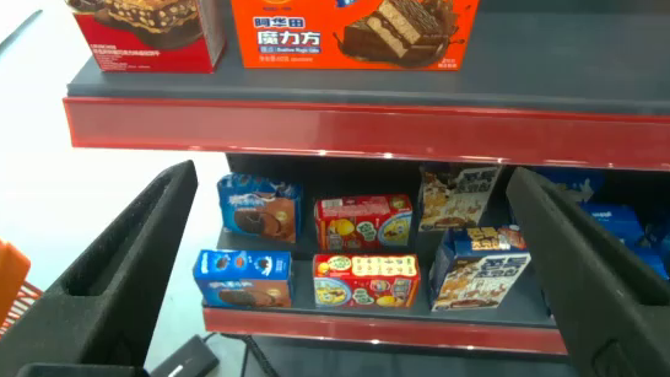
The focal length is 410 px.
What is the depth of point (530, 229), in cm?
11.4
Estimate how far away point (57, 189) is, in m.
1.396
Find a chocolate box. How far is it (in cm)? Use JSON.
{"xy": [146, 19], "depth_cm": 28.4}
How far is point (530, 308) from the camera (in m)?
0.599
